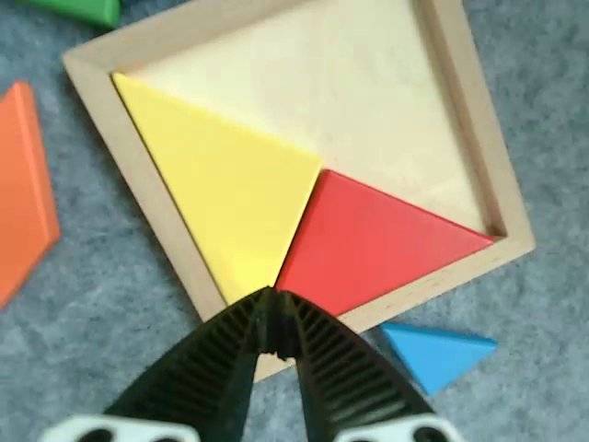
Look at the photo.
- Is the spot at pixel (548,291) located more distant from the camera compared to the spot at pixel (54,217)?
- Yes
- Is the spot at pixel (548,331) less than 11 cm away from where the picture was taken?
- No
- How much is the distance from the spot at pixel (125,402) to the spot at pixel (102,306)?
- Going straight from the spot at pixel (125,402) to the spot at pixel (102,306) covers 7 cm.
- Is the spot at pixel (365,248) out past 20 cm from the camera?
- No
